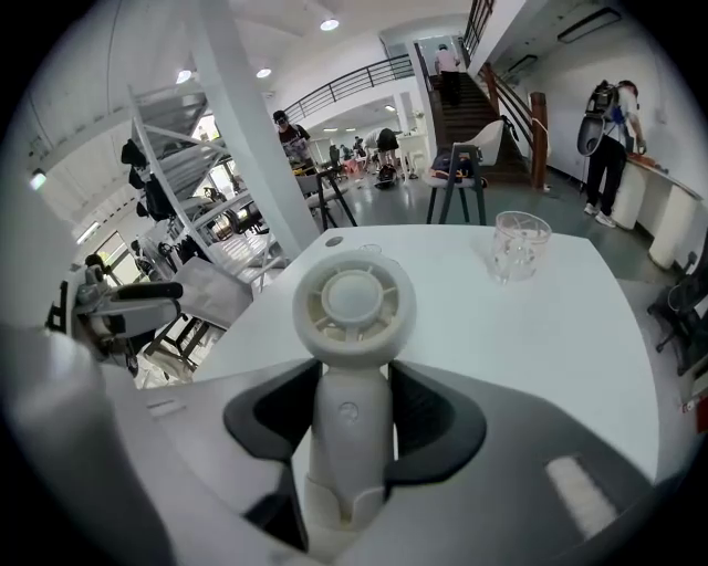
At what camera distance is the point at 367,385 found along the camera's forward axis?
0.075m

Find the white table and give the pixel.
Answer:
(531, 332)

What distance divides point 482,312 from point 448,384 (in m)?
0.200

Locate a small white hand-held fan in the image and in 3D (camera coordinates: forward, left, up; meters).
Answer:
[352,365], at (0.077, 0.003, -0.044)

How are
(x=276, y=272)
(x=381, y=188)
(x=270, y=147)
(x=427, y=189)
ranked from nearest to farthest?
1. (x=270, y=147)
2. (x=276, y=272)
3. (x=427, y=189)
4. (x=381, y=188)

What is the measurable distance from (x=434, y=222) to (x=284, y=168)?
1235 millimetres

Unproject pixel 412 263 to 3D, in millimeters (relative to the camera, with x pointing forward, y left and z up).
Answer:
(323, -107, 27)

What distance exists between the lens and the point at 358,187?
325.1 cm

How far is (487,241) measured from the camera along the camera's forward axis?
30.4 cm

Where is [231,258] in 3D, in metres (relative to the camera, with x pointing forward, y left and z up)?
(1.212, 1.082, 0.163)

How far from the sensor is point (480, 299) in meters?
0.218

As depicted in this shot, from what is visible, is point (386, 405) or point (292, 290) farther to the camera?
point (292, 290)

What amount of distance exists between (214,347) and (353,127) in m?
6.464

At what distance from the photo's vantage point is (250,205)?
196.8 cm

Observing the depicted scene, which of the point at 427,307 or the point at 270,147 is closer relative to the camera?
the point at 427,307

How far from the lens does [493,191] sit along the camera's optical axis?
5.294 ft

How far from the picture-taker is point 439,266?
29.4 centimetres

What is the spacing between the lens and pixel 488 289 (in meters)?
0.225

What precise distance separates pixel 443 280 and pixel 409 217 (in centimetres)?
148.5
